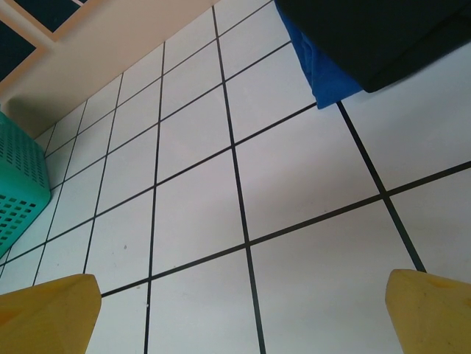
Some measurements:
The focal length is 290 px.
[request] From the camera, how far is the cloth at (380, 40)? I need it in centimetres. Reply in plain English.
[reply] The z-distance from the camera to the cloth at (380, 40) is 17.6 centimeters.
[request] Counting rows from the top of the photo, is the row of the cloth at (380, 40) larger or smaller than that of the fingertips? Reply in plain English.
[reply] The row number is smaller for the cloth at (380, 40).
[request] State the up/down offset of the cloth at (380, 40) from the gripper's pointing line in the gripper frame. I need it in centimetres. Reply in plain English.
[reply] The TCP, moving up or down in the tool frame to center on the cloth at (380, 40), needs to go 7.0 centimeters up.
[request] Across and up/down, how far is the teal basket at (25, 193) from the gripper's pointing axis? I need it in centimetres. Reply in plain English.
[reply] Aligning the claw with the teal basket at (25, 193) in the end effector's frame takes 29.5 centimeters to the left and 12.3 centimeters down.
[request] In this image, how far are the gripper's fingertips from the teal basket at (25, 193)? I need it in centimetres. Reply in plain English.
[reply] The gap from the gripper tips to the teal basket is around 42.6 centimeters.
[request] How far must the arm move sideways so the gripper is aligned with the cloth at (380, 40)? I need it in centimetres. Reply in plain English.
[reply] The left/right displacement of the cloth at (380, 40) relative to the tool tip is 8.6 centimeters to the right.
